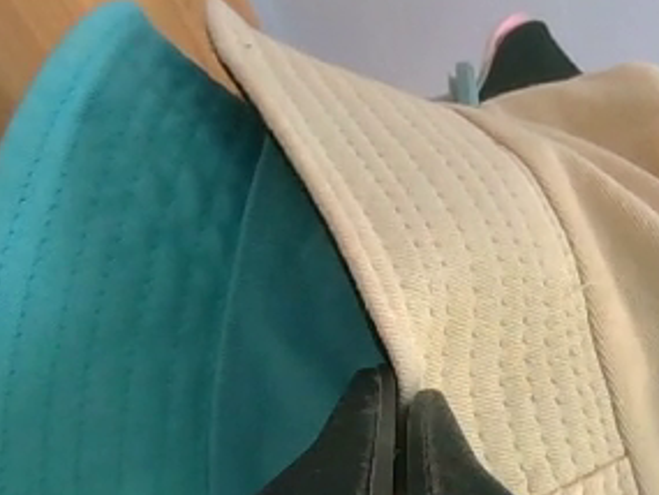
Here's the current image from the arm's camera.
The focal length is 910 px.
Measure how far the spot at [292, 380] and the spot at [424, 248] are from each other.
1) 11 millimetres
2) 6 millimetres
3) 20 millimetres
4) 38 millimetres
4) 38 millimetres

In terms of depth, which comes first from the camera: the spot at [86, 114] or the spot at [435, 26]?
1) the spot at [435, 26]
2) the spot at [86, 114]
2) the spot at [86, 114]

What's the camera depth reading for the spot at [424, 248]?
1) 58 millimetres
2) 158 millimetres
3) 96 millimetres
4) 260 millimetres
2) 158 millimetres

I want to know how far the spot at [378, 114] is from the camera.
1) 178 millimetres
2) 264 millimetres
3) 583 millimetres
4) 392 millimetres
1) 178 millimetres

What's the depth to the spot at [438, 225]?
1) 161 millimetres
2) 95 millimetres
1) 161 millimetres

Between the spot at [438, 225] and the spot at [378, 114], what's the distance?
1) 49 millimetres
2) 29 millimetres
2) 29 millimetres

